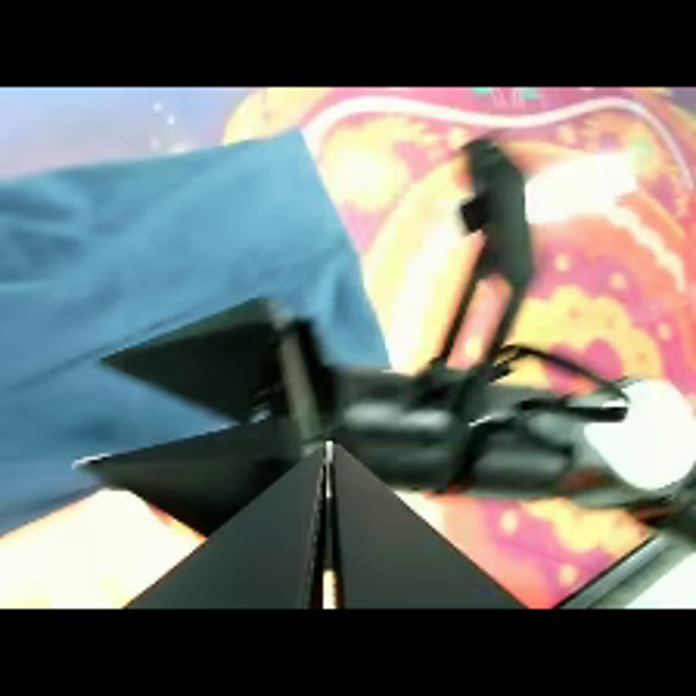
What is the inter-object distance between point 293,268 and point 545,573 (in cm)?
35.0

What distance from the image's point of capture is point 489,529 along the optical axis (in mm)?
633

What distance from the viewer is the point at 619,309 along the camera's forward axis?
0.75 meters

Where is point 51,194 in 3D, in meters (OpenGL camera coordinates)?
(-0.177, 0.108, -0.483)

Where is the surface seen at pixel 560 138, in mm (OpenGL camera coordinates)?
(235, 221, -742)

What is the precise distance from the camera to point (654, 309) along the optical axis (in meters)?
0.77

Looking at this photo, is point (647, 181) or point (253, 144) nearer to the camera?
point (253, 144)

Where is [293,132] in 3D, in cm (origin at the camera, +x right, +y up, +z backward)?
(-2.4, 17.9, -58.4)

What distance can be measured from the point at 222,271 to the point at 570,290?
36.7 cm

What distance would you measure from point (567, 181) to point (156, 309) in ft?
1.48

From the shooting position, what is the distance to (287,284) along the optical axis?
1.803 feet

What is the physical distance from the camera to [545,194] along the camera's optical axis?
0.72m

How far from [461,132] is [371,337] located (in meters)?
0.23

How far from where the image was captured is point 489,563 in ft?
2.06

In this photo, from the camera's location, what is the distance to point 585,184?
751mm

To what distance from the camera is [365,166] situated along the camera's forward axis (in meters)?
0.62

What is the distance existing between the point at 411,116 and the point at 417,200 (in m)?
0.08

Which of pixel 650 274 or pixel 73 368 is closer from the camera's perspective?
pixel 73 368

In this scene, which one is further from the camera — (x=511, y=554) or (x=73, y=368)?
(x=511, y=554)

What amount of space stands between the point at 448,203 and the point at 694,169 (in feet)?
1.21

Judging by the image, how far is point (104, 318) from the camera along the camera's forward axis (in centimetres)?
47.7
